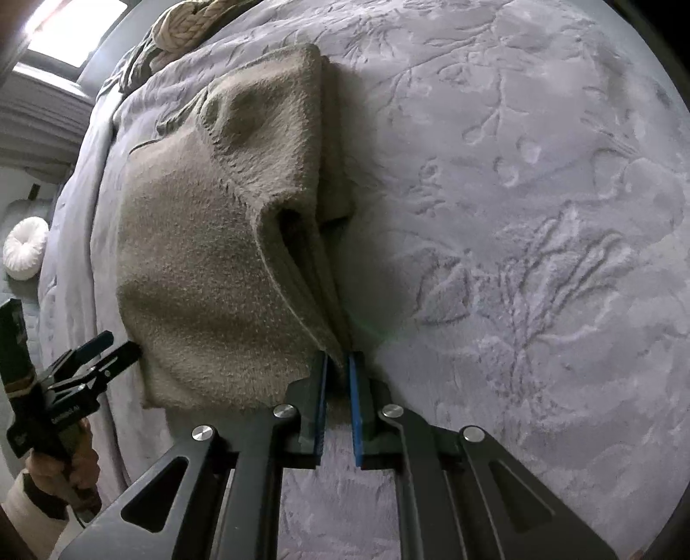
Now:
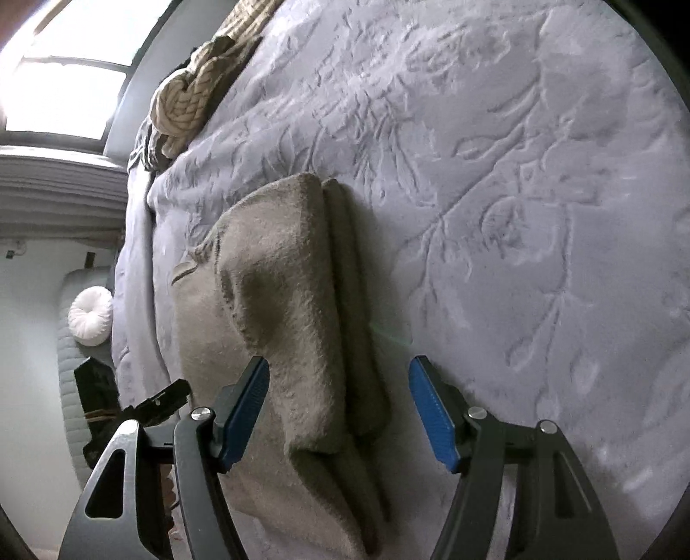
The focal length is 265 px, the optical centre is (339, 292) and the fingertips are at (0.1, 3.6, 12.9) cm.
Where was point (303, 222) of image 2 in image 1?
[305, 62]
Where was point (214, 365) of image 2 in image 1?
[166, 193]
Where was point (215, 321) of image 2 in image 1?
[180, 155]
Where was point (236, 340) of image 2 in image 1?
[203, 159]
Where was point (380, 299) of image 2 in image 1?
[352, 122]
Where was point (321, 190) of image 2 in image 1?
[320, 55]
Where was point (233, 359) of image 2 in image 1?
[192, 177]
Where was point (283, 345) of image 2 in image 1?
[257, 143]
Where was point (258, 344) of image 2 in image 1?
[227, 151]
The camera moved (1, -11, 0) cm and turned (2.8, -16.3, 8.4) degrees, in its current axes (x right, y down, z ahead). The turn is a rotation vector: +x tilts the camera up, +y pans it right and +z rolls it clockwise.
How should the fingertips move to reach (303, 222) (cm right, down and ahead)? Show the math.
Same point in image 1: (305, 62)
Lens distortion: too large to triangulate
Estimated depth ~ 14.5 cm
Right of the camera = (x - centre x) * depth / focal length = (303 - 339) * 14.5 / 265 = -2.0 cm
Down from the camera = (y - centre y) * depth / focal length = (222 - 292) * 14.5 / 265 = -3.8 cm
From the fingertips = (right, down, depth) - fingertips = (-2.0, -3.8, 14.5) - (0.1, 3.6, 12.9) = (-2.1, -7.4, 1.6) cm
Would the fingertips close on that exact spot? no
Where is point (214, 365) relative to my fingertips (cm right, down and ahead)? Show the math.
Same point in image 1: (166, 193)
Lens distortion: too large to triangulate
Estimated depth ~ 20.0 cm
Right of the camera ~ -10.5 cm
Down from the camera ~ 6.1 cm
From the fingertips = (right, down, depth) - fingertips = (-10.5, 6.1, 20.0) - (0.1, 3.6, 12.9) = (-10.6, 2.5, 7.1) cm
Would the fingertips close on that exact spot? no
